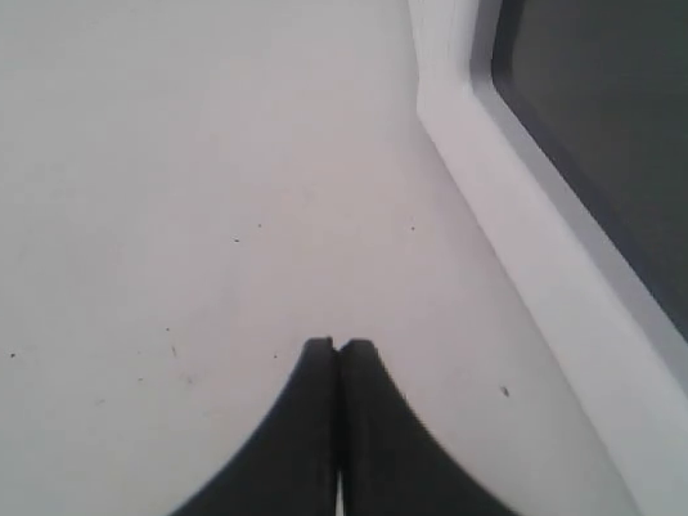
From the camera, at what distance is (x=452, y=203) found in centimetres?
33.3

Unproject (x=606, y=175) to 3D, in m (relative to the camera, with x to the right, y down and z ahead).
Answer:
(0.094, -0.030, 0.229)

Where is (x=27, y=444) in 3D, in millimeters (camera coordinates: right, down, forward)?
(-117, 68, 238)

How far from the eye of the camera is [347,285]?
0.959 ft

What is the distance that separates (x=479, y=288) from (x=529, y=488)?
0.091 metres

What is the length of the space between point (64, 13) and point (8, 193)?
22.1 cm

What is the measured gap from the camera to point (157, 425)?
0.799 ft

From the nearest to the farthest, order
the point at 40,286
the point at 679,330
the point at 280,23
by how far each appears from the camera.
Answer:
the point at 679,330 → the point at 40,286 → the point at 280,23

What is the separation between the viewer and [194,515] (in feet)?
0.220

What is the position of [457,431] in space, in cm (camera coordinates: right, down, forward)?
(4.2, 6.4, 24.2)

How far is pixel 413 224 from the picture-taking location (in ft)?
1.055

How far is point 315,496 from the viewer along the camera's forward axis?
2.79 inches

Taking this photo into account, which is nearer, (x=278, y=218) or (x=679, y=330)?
(x=679, y=330)

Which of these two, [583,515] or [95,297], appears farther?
[95,297]

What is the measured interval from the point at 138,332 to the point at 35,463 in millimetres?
62

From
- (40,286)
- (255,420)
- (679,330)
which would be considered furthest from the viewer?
(40,286)

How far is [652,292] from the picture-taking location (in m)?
0.215

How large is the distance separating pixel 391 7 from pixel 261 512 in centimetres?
48.4

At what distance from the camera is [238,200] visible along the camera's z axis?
33.3 centimetres

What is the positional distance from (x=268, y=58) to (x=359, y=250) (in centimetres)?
19.9

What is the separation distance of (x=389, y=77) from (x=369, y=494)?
0.380 metres

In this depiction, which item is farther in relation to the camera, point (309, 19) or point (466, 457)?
point (309, 19)

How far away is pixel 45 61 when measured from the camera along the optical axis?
43.5cm
